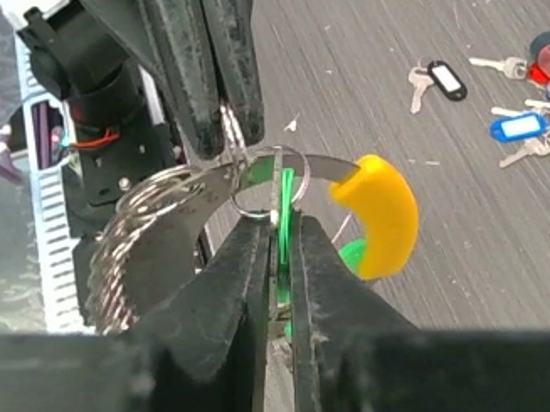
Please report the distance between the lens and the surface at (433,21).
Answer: 63.4 centimetres
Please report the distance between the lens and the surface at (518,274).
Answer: 50.6 centimetres
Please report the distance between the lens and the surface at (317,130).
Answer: 58.8 centimetres
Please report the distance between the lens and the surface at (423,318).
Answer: 49.9 centimetres
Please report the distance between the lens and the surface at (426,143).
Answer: 56.9 centimetres
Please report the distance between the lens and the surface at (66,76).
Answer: 49.8 centimetres
